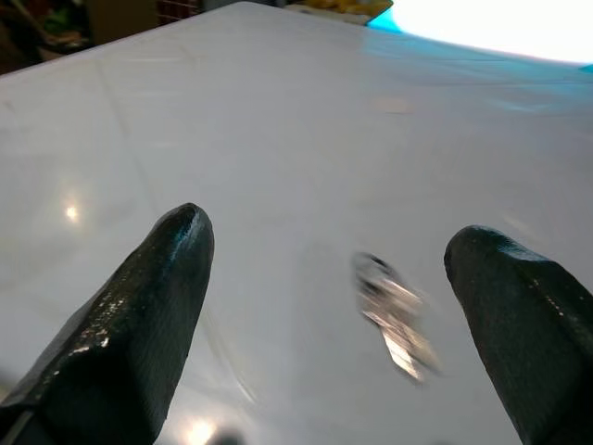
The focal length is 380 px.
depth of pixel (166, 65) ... 43.1 cm
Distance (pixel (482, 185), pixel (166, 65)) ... 35.9 cm
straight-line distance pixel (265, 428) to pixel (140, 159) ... 20.7 cm
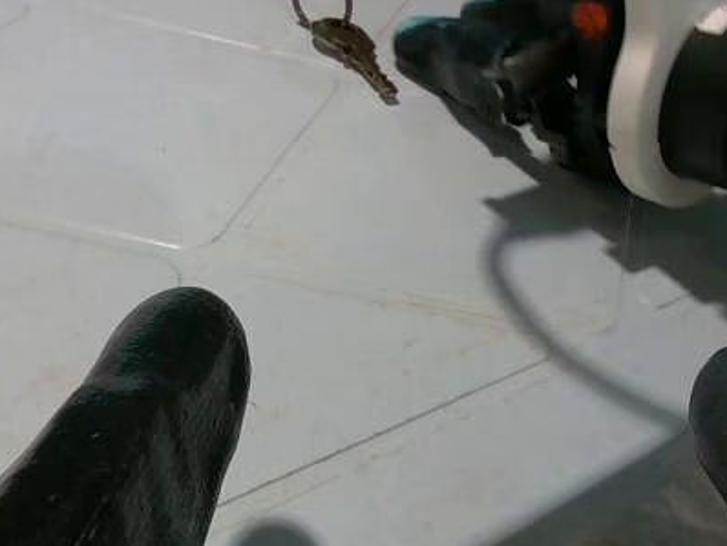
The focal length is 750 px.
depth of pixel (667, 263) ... 20.7 cm
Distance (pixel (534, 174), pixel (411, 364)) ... 8.9 cm
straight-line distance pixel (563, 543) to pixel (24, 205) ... 15.5 cm
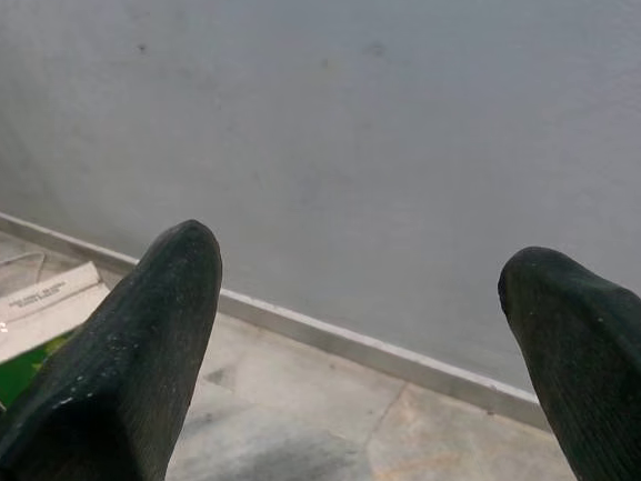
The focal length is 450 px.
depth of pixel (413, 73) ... 53.9 cm
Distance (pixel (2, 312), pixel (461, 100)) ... 96.4 cm
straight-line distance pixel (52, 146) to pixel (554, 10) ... 99.5 cm
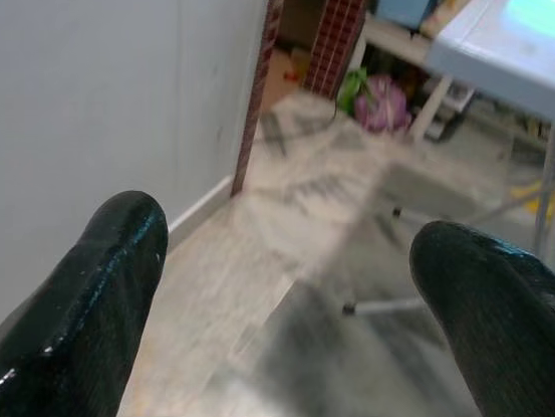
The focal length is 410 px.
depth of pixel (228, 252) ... 109.3 cm
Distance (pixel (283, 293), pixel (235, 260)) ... 15.5 cm
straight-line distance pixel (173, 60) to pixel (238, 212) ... 56.4 cm
